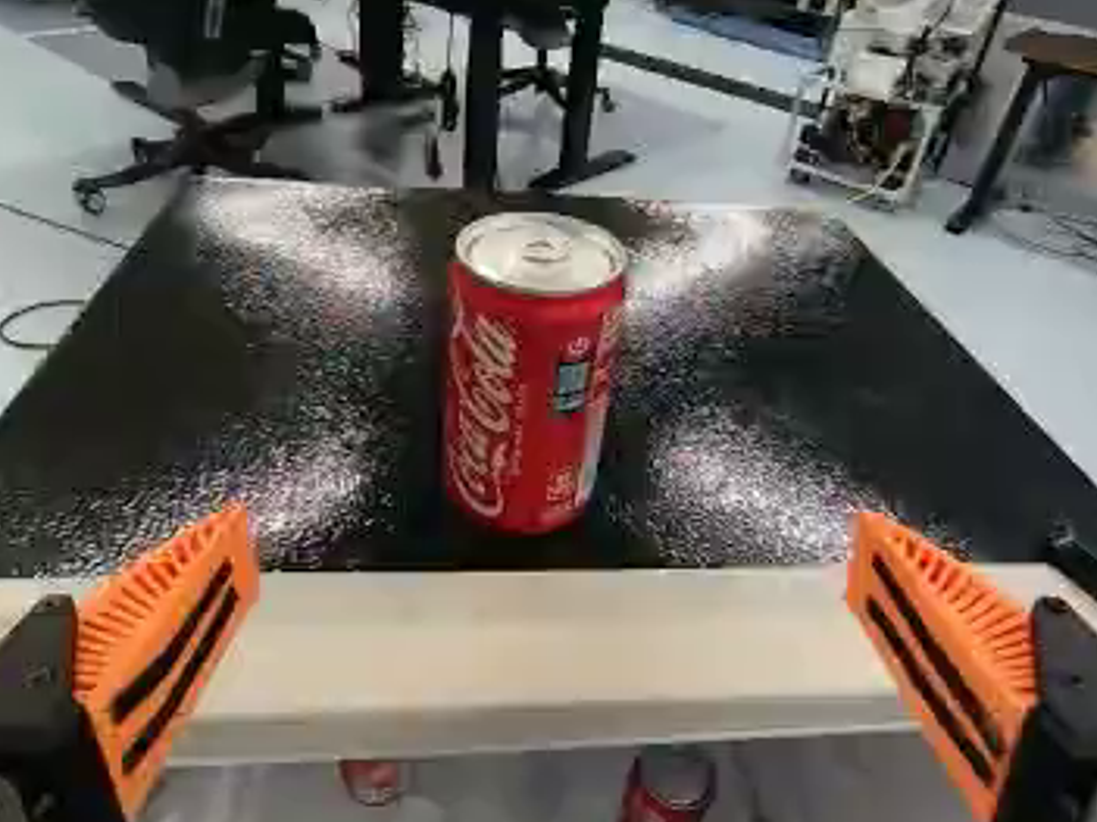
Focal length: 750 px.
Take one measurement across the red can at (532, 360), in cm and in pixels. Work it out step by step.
Physical span ~ 11.6 cm
Edge pixels: (524, 533), (540, 215)
Span in pixels = sqrt((540 - 524)**2 + (533 - 215)**2) = 318 px
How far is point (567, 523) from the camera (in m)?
0.289
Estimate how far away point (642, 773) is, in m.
0.513
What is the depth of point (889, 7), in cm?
270.2
